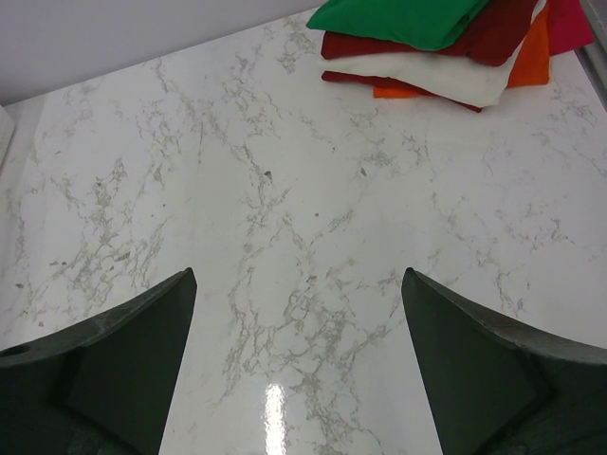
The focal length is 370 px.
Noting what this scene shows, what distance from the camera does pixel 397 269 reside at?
1.334ft

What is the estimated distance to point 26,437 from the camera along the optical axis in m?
0.063

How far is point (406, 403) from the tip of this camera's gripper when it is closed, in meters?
0.272

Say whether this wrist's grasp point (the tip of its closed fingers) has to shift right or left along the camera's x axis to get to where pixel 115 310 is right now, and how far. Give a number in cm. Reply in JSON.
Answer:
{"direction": "left", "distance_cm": 5.0}

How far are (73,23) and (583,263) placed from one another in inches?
32.20

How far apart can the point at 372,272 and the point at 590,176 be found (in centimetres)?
25.1

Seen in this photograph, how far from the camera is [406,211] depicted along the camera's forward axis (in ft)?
1.413

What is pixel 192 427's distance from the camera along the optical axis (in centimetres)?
40.1

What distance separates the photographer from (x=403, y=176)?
0.450 m

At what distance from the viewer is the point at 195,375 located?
42.3 cm

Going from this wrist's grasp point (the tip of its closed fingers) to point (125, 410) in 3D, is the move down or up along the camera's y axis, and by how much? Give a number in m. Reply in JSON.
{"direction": "down", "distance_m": 0.025}

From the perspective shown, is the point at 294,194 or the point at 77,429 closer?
the point at 77,429

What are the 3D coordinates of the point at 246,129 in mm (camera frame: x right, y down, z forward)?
(-84, -149, 555)

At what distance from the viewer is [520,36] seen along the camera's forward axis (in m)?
0.374

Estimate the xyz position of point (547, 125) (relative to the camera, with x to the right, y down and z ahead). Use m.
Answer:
(0.285, -0.119, 0.424)

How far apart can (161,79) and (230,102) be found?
17.4cm

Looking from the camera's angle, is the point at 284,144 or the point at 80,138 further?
the point at 80,138

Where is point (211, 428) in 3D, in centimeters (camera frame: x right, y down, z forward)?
(-9.8, 21.6, 39.5)

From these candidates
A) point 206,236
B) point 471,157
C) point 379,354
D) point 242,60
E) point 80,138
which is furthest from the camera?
point 80,138

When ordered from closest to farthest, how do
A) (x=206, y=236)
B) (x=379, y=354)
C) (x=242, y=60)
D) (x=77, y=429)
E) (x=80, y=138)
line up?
(x=77, y=429) < (x=379, y=354) < (x=206, y=236) < (x=242, y=60) < (x=80, y=138)

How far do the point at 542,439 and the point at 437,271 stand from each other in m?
0.343

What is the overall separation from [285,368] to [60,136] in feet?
1.999

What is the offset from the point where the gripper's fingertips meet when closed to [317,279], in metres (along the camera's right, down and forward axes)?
(0.020, 0.038, 0.279)

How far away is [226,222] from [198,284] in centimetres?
8.9

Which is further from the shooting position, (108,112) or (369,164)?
(108,112)

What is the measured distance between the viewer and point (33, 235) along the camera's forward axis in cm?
59.5

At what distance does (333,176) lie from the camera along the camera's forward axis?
478mm
